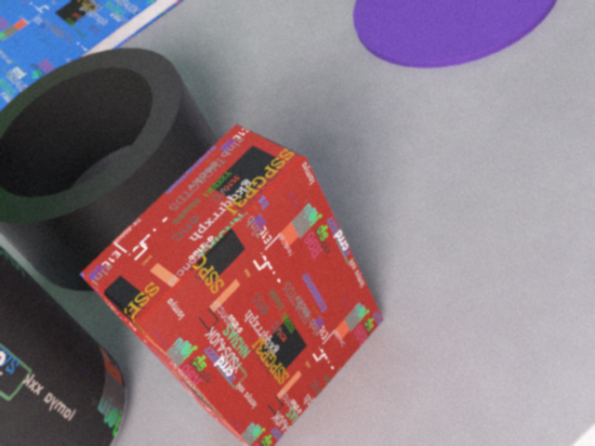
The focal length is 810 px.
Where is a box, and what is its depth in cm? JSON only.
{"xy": [242, 285], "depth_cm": 22.8}
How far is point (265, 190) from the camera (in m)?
0.221
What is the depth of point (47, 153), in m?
0.383
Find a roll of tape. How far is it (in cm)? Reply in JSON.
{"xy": [82, 135], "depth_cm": 39.1}
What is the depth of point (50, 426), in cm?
26.4
